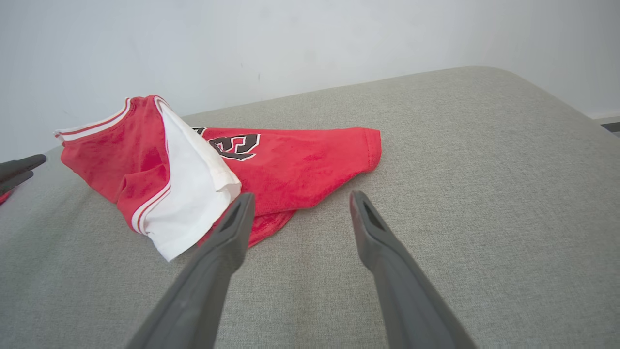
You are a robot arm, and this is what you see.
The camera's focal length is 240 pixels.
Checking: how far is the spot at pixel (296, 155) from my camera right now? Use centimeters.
24.9

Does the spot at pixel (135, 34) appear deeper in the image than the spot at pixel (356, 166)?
yes

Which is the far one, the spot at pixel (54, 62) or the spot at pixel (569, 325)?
spot at pixel (54, 62)

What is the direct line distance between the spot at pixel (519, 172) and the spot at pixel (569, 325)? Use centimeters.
14.1

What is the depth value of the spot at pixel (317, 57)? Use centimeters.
57.2

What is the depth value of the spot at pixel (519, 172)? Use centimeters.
23.0

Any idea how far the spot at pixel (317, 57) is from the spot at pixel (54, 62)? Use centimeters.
67.4

